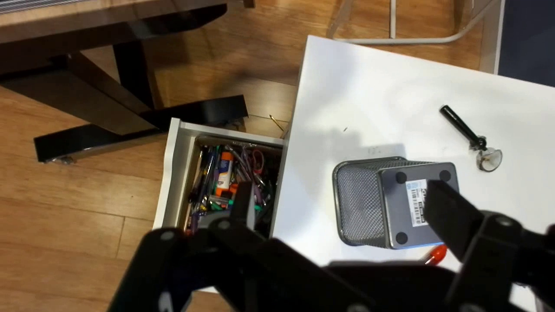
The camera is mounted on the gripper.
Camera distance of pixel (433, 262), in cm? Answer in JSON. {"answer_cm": 38}
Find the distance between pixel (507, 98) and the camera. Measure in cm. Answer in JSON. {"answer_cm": 41}
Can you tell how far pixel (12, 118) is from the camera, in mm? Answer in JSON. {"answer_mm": 1071}
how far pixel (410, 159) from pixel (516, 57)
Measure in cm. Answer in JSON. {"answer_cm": 110}
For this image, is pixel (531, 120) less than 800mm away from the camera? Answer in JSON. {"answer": true}
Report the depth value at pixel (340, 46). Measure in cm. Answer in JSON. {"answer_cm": 39}
